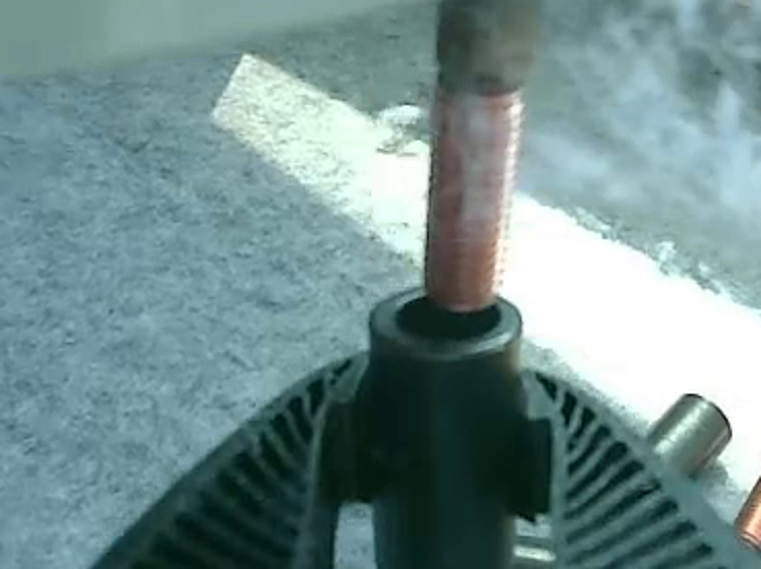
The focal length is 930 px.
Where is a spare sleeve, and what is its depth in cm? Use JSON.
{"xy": [687, 433], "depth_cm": 23.4}
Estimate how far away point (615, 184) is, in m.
0.345
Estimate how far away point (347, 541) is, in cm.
22.3
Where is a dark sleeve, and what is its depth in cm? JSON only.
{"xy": [444, 464], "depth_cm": 11.0}
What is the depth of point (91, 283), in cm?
28.9
